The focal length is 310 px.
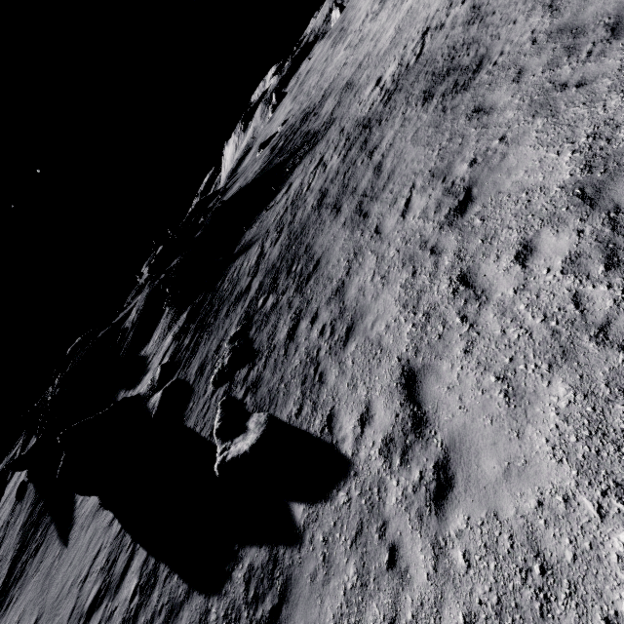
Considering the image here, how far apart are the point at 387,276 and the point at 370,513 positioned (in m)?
5.20

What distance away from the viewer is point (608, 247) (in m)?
4.33

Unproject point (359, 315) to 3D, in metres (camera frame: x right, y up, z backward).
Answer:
(1.23, -0.09, -8.12)

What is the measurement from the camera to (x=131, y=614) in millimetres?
8883

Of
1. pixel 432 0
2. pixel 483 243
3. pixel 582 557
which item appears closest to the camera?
pixel 582 557

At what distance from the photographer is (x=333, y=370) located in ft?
25.6

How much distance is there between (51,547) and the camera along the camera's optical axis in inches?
712

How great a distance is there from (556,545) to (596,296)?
3.05m

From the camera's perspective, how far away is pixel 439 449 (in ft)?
15.8

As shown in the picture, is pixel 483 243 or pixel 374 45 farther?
pixel 374 45

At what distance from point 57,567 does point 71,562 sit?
2.21 m

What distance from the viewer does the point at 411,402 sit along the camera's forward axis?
221 inches

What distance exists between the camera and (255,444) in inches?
308

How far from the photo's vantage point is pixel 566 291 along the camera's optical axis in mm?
4480

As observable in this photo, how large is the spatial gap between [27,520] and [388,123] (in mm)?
37730

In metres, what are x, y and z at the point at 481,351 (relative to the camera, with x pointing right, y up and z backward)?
(2.74, -0.64, -5.06)

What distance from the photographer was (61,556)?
1596cm

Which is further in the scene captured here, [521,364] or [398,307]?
[398,307]

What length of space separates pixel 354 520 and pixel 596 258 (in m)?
5.49

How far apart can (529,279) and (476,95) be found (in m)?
7.13

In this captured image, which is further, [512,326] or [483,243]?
[483,243]

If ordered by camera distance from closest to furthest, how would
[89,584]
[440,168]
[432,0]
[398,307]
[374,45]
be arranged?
1. [398,307]
2. [440,168]
3. [89,584]
4. [432,0]
5. [374,45]

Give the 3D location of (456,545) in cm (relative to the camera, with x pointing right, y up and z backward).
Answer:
(187, -301, -402)
